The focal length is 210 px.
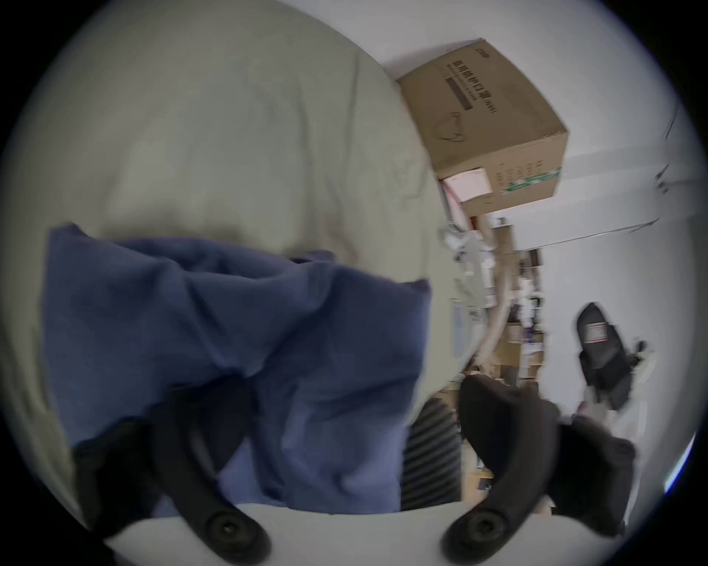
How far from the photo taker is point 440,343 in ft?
1.330

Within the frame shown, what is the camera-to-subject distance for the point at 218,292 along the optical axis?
80mm

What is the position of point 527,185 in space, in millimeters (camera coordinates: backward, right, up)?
(-601, 707, 401)

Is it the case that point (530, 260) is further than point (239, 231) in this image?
Yes

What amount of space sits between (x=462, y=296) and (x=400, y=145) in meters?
0.434

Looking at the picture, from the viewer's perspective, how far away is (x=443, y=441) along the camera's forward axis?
274 mm

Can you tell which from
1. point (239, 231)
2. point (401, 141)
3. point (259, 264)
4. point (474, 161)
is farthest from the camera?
point (474, 161)

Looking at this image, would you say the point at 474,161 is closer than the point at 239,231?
No

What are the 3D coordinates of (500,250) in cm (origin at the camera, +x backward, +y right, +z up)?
(-130.4, 108.2, 25.0)

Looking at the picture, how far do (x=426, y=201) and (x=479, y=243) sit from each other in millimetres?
365

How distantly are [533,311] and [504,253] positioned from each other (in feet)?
5.223

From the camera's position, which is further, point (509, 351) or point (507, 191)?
point (509, 351)

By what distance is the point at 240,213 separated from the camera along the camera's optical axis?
13.6 centimetres

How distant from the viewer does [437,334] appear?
1.300 ft

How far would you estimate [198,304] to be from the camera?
0.250ft

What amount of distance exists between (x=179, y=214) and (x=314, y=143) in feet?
0.554

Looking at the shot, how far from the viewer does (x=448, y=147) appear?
21.51 inches

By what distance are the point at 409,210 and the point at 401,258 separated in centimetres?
11.2

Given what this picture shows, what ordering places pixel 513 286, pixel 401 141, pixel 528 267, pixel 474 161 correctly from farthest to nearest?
pixel 528 267 → pixel 513 286 → pixel 474 161 → pixel 401 141

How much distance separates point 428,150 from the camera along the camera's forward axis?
594mm

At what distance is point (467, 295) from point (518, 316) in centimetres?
137.7

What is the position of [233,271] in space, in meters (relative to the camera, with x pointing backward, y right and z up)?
(-0.099, -0.064, 0.007)

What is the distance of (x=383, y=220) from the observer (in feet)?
0.930
